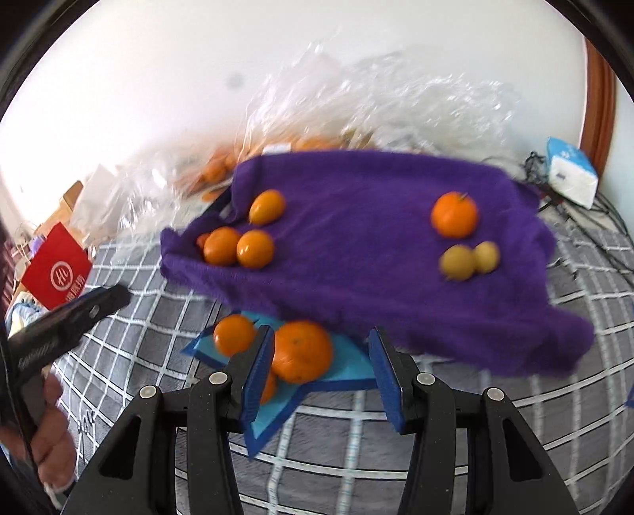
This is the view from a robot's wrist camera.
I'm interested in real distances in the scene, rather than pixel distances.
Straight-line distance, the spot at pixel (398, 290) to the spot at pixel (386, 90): 12 inches.
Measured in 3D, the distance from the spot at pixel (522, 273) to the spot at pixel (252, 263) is 9 inches.
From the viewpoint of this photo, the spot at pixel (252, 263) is 8 inches away.
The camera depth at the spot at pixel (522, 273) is 6 inches.
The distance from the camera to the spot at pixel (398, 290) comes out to 7 inches.
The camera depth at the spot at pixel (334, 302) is 6 inches.
